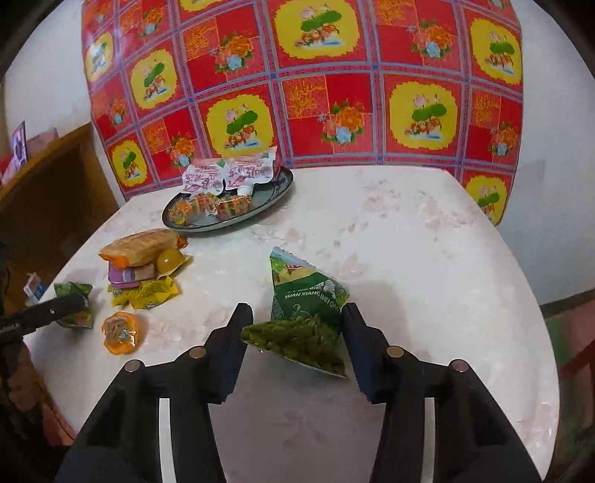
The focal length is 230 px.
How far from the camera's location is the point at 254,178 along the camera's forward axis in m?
0.271

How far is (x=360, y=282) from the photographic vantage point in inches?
5.97

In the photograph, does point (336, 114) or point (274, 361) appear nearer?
point (274, 361)

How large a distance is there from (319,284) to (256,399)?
71mm

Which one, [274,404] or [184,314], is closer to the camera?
[274,404]

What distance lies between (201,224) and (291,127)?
0.670 ft

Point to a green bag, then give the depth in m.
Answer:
(306, 312), 0.108 m

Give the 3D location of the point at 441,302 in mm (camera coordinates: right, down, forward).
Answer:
(92, 35, 124)

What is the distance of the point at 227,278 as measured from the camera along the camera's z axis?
17.6 cm

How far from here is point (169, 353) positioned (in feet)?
0.414

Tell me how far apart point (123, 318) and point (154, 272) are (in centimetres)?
5.6

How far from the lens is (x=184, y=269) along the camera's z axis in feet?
0.632

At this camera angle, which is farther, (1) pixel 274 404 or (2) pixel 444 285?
(2) pixel 444 285

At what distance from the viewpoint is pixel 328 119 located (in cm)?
29.8

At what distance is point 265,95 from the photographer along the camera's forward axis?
28.4cm

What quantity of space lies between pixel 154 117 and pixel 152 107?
0.022 meters

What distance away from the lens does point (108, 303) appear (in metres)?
0.168

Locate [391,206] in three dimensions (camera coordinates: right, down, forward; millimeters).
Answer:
(93, -43, 214)
